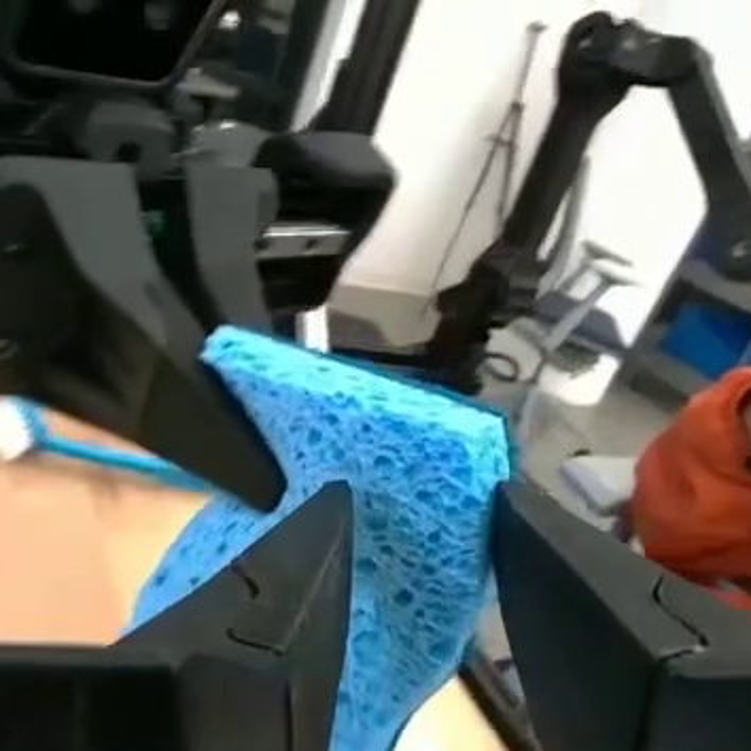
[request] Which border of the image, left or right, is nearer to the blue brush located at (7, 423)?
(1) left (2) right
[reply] 1
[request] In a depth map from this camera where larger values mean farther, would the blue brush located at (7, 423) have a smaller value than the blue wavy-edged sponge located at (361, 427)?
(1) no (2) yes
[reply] 1
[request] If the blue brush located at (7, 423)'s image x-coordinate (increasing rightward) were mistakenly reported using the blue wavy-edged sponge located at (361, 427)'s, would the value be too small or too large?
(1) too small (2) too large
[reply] 2
